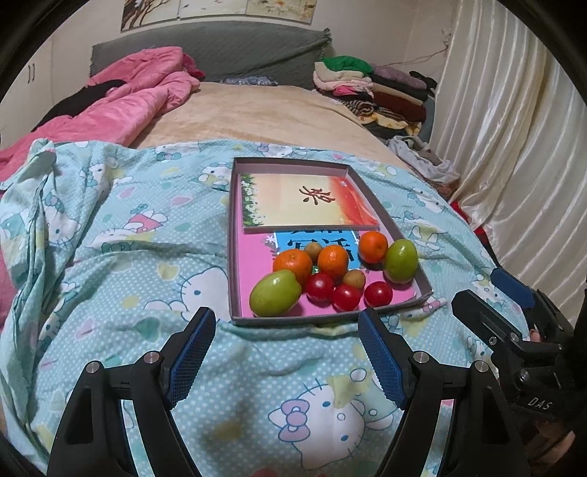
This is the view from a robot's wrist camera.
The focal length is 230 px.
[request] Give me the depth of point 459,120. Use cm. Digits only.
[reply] 111.7
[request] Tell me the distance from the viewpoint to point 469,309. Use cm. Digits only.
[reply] 9.9
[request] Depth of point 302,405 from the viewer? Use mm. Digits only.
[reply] 161
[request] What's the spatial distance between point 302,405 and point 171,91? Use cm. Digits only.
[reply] 118.2
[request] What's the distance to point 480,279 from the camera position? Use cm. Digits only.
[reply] 31.0
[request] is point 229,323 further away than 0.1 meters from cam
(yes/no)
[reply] Yes
